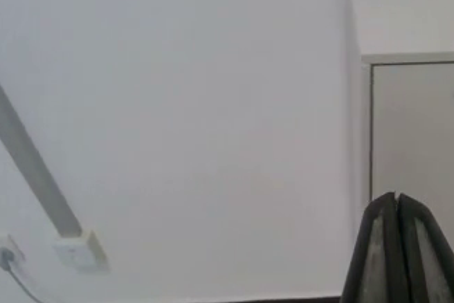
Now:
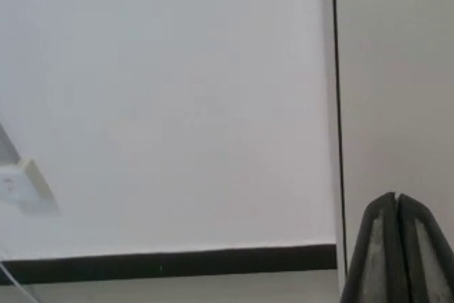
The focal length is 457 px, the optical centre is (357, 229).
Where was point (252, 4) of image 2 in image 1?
[290, 114]
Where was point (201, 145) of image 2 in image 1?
[240, 220]
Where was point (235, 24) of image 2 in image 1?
[275, 128]
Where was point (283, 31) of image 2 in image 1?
[315, 133]
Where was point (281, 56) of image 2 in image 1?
[313, 151]
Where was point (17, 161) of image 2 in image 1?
[80, 233]
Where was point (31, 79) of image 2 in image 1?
[98, 171]
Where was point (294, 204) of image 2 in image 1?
[318, 263]
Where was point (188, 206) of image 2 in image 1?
[226, 267]
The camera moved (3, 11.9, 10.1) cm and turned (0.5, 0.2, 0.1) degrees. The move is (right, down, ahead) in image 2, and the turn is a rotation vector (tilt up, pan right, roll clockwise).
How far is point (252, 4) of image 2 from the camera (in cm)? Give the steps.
Same point in image 1: (290, 114)
Lens distortion: small
Without the rotation = (290, 114) rotated by (-0.5, -0.2, -0.1) degrees = (288, 118)
Parallax in y = 118 - 4 = 114 px
Pixels from centre = 118 - 229 = -111 px
Depth = (focal length * move down - pixels from centre * move ahead) / parallax = (457 * 11.9 - (-111) * 10.1) / 114 = (5438.3 - (-1121.1)) / 114 = 6559.4 / 114 = 57.5 cm
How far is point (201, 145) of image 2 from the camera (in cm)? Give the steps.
Same point in image 1: (240, 220)
Lens distortion: small
Without the rotation = (240, 220) rotated by (-0.5, -0.2, -0.1) degrees = (238, 224)
Parallax in y = 224 - 145 = 79 px
Pixels from centre = 224 - 229 = -5 px
Depth = (focal length * move down - pixels from centre * move ahead) / parallax = (457 * 11.9 - (-5) * 10.1) / 79 = (5438.3 - (-50.5)) / 79 = 5488.8 / 79 = 69.5 cm
